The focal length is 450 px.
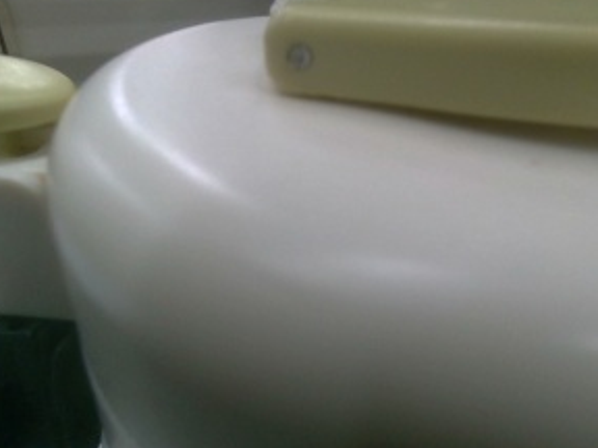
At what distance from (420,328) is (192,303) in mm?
22

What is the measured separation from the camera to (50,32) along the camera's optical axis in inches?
46.60

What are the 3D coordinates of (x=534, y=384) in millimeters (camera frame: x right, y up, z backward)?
(21, -15, -40)

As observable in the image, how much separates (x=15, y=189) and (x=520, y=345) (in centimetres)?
6.1

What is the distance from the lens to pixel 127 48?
1.295m

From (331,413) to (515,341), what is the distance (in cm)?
1.9

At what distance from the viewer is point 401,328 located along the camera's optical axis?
0.138 ft

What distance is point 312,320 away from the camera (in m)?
0.043

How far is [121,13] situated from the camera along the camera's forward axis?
1.244 meters

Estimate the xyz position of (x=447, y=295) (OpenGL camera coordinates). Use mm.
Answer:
(14, -7, -42)

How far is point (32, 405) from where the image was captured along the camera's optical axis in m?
0.065

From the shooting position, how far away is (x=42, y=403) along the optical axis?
0.212 ft

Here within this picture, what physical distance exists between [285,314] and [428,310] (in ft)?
0.045

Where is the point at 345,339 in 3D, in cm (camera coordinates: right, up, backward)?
(0.4, -1.1, -4.3)

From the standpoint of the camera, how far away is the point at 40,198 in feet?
0.192

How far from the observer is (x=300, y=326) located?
0.043m

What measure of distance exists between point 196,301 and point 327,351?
0.014m
